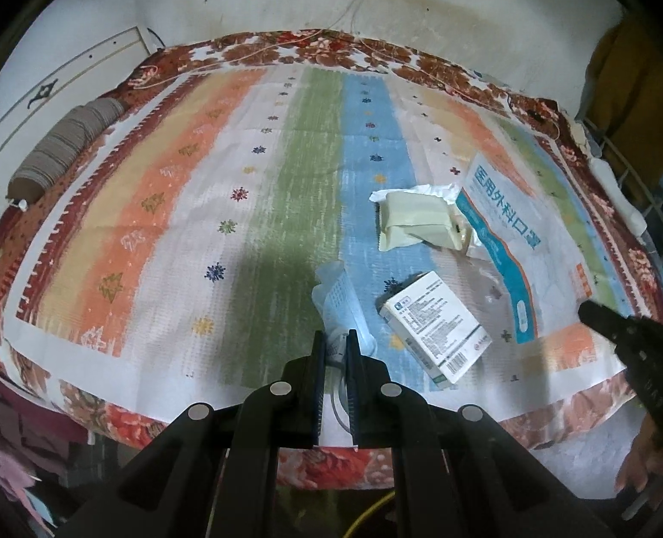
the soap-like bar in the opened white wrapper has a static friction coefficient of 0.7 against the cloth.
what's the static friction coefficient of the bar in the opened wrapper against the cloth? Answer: it's 0.7
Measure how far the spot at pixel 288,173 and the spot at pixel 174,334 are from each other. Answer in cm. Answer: 25.7
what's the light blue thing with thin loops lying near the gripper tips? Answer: it looks like a disposable face mask.
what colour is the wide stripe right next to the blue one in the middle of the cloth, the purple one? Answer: green
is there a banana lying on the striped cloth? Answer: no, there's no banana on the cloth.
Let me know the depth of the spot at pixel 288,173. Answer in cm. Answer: 35.3
